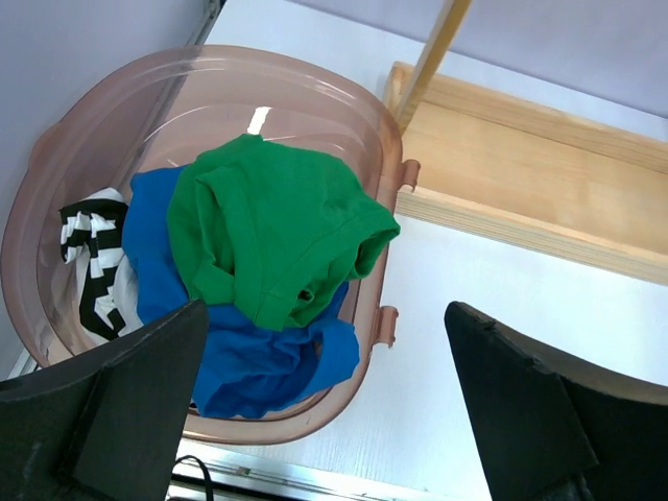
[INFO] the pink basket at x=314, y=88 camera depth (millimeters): 510
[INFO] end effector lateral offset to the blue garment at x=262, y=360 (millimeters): 66 to the left
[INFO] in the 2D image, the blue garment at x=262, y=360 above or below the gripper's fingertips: below
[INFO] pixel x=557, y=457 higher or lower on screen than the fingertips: lower
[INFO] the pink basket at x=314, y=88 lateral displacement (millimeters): 27 to the left
